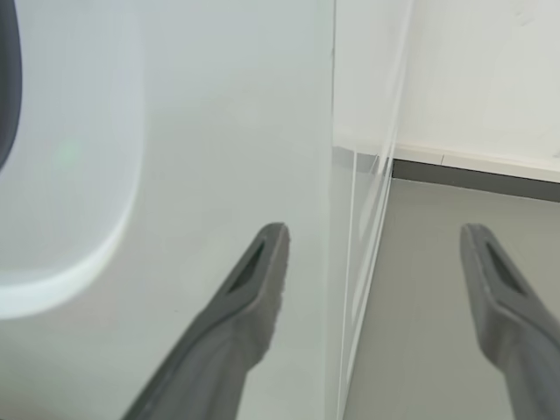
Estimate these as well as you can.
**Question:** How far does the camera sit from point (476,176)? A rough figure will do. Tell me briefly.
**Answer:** Around 77 cm.

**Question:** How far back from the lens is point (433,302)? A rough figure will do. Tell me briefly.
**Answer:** About 60 cm from the camera.

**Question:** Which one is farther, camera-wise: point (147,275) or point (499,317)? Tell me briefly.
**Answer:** That would be point (147,275).

